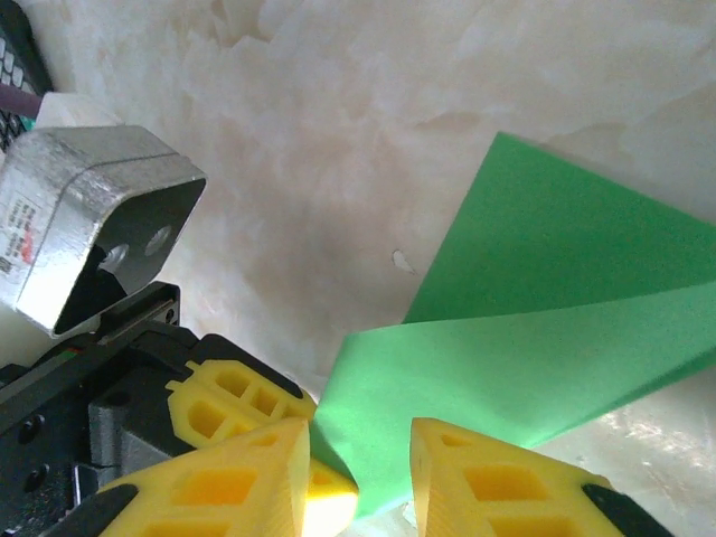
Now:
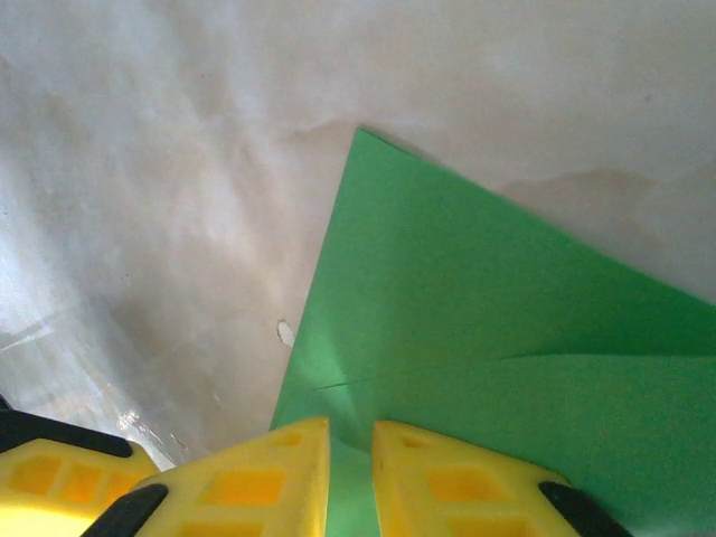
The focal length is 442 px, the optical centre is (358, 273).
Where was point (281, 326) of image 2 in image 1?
[395, 253]
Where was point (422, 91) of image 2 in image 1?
[501, 92]
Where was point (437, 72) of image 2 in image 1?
[510, 81]
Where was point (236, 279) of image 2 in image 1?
[363, 226]
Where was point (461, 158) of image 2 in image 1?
[523, 126]
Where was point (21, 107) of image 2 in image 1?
[195, 129]
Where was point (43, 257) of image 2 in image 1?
[183, 242]
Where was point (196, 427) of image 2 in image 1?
[308, 357]
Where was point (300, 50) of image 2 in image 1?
[426, 76]
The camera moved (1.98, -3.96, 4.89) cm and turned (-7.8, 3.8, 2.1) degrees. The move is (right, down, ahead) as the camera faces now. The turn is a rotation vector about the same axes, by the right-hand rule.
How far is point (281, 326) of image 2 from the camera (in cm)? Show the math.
Same point in image 1: (395, 253)
Lens distortion: small
With the camera's turn undone = (395, 253) rotated by (7.8, -3.8, -2.1) degrees = (364, 191)
Parallax in y = 191 − 326 = -135 px
Pixels from centre = 191 − 273 = -82 px
Depth = (focal length × move down − pixels from centre × move ahead) ÷ parallax = (442 × (-3.96) − (-82) × 4.89) ÷ (-135) = (-1750.32 − (-400.98)) ÷ (-135) = -1349.34 ÷ (-135) = 10.0 cm
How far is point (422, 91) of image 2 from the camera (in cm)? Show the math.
Same point in image 1: (501, 92)
Lens distortion: small
With the camera's turn undone = (501, 92) rotated by (7.8, -3.8, -2.1) degrees = (470, 17)
Parallax in y = 17 − 91 = -74 px
Pixels from centre = 17 − 273 = -256 px
Depth = (focal length × move down − pixels from centre × move ahead) ÷ parallax = (442 × (-3.96) − (-256) × 4.89) ÷ (-74) = (-1750.32 − (-1251.84)) ÷ (-74) = -498.48 ÷ (-74) = 6.7 cm
